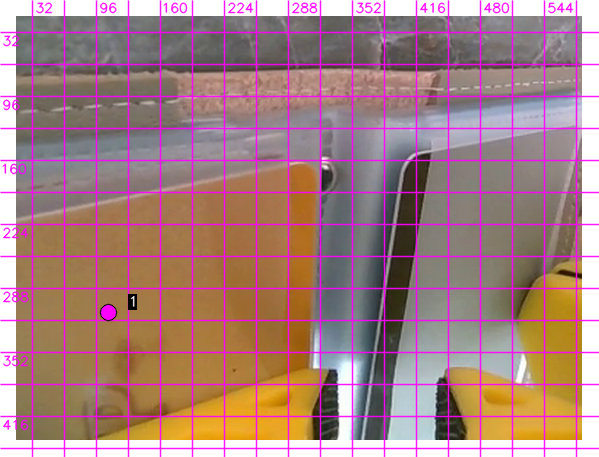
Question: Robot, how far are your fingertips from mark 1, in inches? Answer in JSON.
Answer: {"estimate_in": 1.9}

